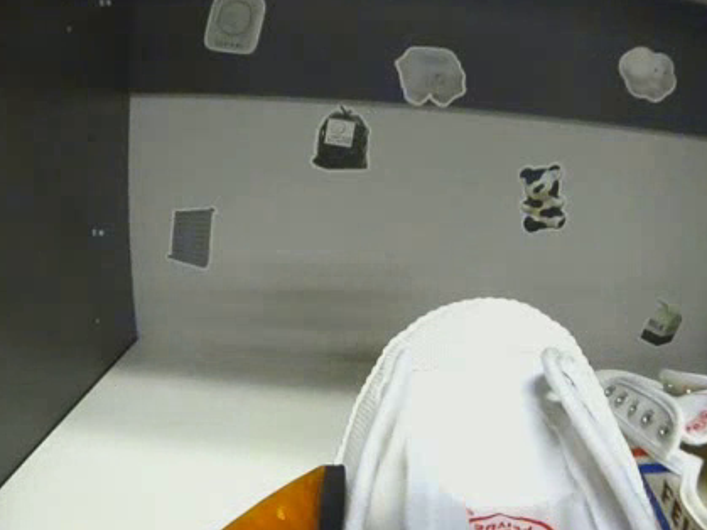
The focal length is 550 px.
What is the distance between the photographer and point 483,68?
13.23 inches

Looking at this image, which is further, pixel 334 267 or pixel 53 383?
pixel 334 267

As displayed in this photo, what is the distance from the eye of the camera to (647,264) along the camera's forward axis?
0.381 metres

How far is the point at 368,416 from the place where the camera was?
164 mm

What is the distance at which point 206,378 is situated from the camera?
364 mm

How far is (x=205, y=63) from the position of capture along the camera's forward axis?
336mm

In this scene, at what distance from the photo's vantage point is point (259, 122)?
35.1 cm

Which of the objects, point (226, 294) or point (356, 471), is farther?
point (226, 294)

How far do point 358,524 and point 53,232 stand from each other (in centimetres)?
24.2

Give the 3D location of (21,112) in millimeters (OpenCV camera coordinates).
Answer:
(-161, -80, 215)

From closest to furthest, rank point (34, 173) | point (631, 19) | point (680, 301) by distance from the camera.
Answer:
point (34, 173) → point (631, 19) → point (680, 301)

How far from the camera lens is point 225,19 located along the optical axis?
0.326 meters

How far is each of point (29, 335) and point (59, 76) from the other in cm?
15.8

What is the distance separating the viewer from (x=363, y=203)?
1.212 ft

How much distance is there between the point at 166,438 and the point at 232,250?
159mm

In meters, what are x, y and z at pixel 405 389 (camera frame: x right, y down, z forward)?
(0.017, 0.045, 0.168)

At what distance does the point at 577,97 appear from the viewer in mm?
340

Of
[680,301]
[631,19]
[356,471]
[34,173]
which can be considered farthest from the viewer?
[680,301]

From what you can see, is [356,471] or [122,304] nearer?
[356,471]

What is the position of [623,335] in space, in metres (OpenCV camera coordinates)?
(0.221, 0.069, 0.402)

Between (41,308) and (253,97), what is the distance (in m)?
0.207

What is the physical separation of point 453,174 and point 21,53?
0.922ft

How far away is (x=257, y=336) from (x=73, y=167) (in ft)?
0.649
